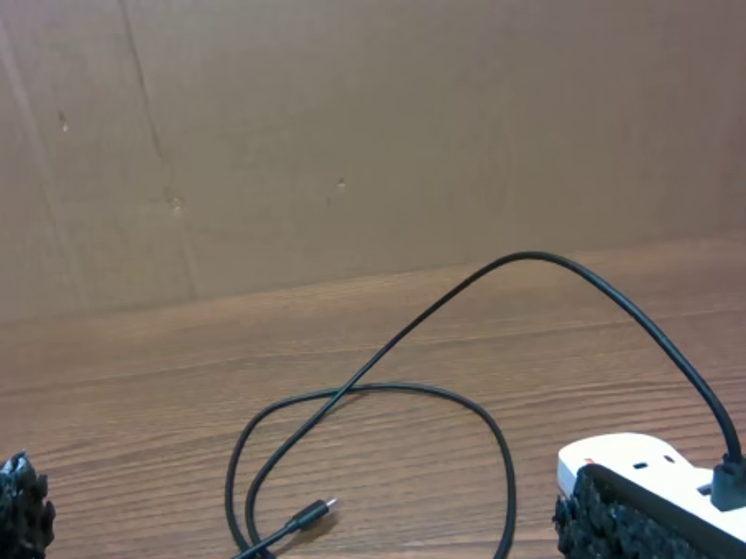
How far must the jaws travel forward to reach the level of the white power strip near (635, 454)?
16.2 cm or so.
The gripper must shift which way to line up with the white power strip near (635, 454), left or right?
Right, no doubt.
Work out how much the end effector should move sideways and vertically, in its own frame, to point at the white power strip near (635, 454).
The gripper should go 17.9 cm to the right and 13.4 cm down.
